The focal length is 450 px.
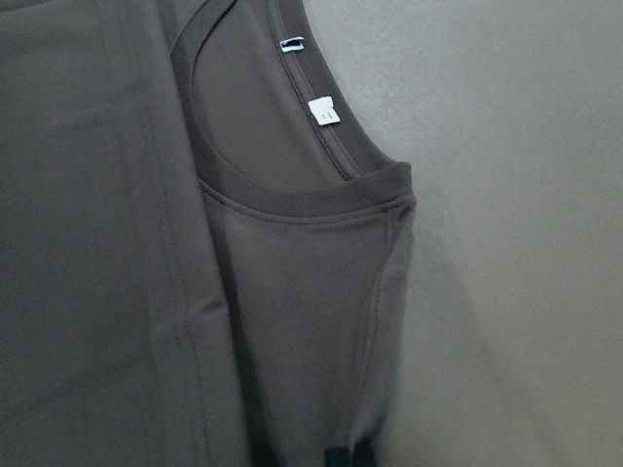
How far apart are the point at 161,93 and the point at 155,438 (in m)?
0.187

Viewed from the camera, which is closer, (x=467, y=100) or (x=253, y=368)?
(x=253, y=368)

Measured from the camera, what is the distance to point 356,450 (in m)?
0.180

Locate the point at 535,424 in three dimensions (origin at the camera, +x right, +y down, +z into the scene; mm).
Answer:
(93, 80, 187)

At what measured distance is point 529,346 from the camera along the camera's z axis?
0.199 metres

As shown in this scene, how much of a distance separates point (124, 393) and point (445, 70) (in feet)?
0.793

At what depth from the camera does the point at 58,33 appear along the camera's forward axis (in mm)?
299

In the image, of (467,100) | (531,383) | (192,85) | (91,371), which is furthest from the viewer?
(192,85)

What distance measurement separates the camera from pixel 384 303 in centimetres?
20.6

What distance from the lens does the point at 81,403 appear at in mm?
211

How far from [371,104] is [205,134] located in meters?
0.096

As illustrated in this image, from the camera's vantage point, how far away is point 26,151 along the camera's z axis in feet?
0.877

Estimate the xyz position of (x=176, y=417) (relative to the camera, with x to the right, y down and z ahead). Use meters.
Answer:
(-0.060, 0.082, 0.199)

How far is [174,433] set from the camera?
197 millimetres

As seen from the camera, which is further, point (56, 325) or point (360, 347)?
point (56, 325)

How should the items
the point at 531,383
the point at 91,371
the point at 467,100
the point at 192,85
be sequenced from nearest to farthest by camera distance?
the point at 531,383
the point at 91,371
the point at 467,100
the point at 192,85

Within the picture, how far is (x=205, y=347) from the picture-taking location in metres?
0.205

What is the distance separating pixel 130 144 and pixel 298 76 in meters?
0.105

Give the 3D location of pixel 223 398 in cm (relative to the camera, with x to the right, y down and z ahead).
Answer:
(-3.9, 7.3, 19.6)

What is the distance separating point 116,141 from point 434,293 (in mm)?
197

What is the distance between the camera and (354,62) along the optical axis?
0.268 metres

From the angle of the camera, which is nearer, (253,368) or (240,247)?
(253,368)

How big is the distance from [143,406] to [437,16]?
27.2 centimetres
